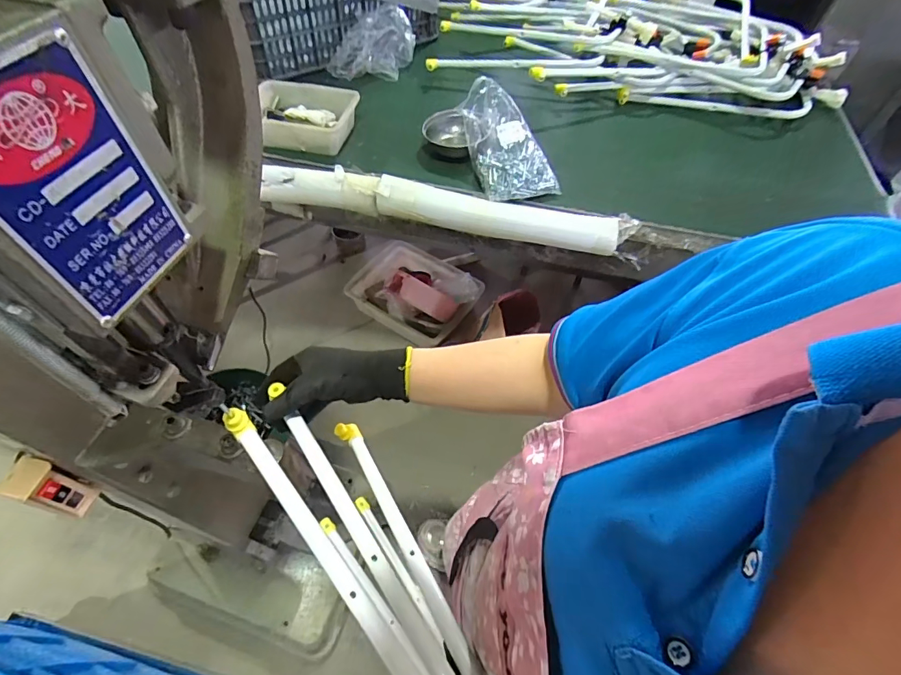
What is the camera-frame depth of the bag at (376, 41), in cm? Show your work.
Edge pixels: (331, 57), (413, 57)
Real size across the view: about 21.9 cm
Size in the image = 413 - 331 = 82 px
Focal length: about 440 px
Depth = focal length * real size / size in the image = 440 * 21.9 / 82 = 117.5 cm
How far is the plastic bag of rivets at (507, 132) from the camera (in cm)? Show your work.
Edge pixels: (477, 78), (534, 198)
Real size across the view: about 27.7 cm
Size in the image = sqrt((534 - 477)^2 + (198 - 78)^2) = 133 px
Depth = focal length * real size / size in the image = 440 * 27.7 / 133 = 91.6 cm
